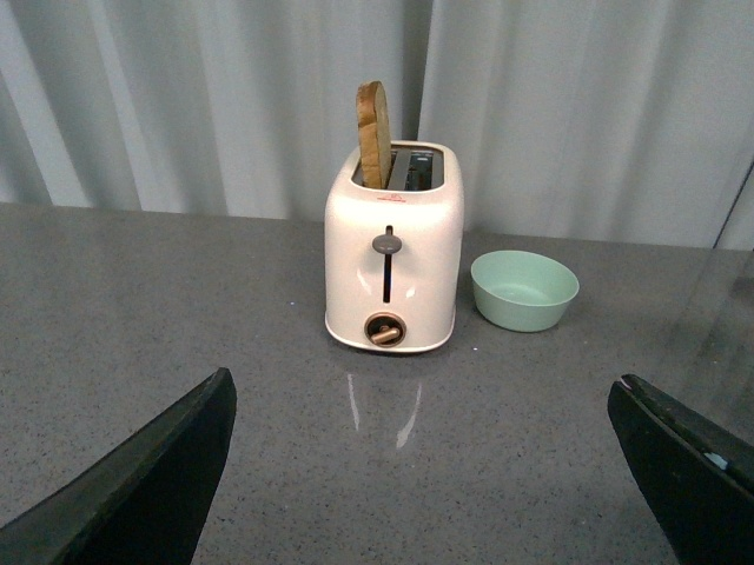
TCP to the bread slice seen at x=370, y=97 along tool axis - 37.5 centimeters
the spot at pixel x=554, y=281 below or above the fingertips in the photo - Above
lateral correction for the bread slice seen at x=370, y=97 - Left
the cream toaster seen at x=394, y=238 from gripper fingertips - 28.8 centimeters
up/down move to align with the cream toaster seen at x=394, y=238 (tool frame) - Down 8.6 centimeters
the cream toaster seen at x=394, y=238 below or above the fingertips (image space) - Above
